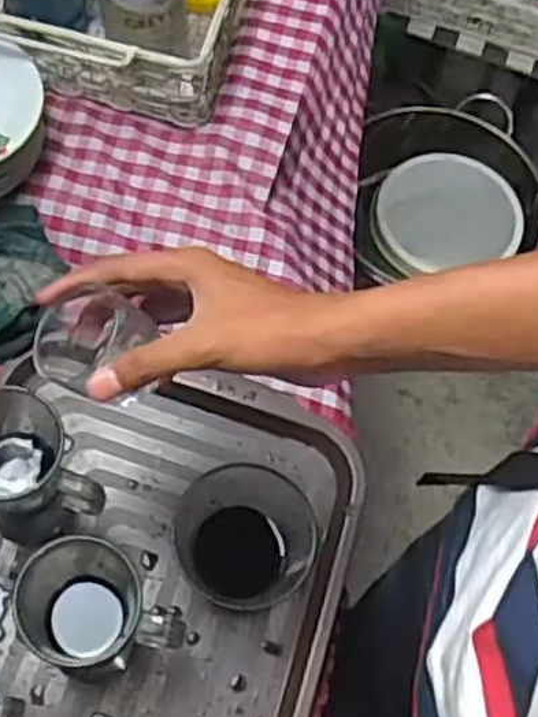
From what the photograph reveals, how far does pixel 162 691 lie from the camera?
2.090 feet

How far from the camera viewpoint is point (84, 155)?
0.77 meters

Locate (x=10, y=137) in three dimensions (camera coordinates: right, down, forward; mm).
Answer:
(-209, -179, 684)

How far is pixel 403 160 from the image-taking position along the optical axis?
1399mm

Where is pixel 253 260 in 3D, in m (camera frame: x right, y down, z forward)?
(-0.015, -0.084, 0.749)

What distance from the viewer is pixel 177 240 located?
2.453 feet

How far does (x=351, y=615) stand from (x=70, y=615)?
0.29 m

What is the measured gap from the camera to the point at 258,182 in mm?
766

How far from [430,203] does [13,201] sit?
0.88m

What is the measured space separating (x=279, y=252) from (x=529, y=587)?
1.241 ft

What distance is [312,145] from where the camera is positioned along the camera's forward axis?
84.4 cm

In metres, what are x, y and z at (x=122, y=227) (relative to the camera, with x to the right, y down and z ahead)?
(-0.127, -0.114, 0.745)

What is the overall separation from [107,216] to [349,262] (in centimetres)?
23.9

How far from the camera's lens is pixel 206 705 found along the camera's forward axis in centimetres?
63.6

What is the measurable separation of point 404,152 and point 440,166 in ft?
0.20

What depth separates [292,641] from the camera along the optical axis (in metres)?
0.66

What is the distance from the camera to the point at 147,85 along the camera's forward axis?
0.75 meters
